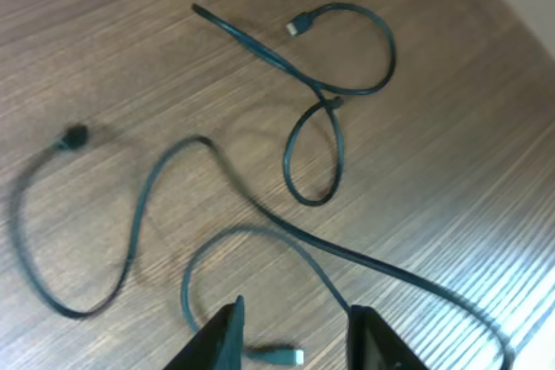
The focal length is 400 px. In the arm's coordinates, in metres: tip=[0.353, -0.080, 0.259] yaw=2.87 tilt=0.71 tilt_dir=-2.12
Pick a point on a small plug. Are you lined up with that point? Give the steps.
Small plug: at (297, 26)
Where the gripper would land if lowered vertically: (231, 292)
Gap right in the image: about 0.055 m
Gap up in the image: about 0.270 m
Image right, in the arm's axes = (cos(yaw), sin(yaw)) = (cos(2.87), sin(2.87)) = (-0.963, 0.268)
Image up, in the arm's axes = (-sin(yaw), cos(yaw)) = (-0.268, -0.963)
Move = gap right * image right + gap up * image up = 0.055 * (-0.963, 0.268) + 0.270 * (-0.268, -0.963) = (-0.125, -0.245) m
Target = tip + move = (0.353, -0.080) + (-0.125, -0.245) = (0.228, -0.325) m
Length of the move = sqrt((-0.125)^2 + (-0.245)^2) = 0.275 m
Lined up (within 0.02 m)? 0.275 >= 0.02, so no
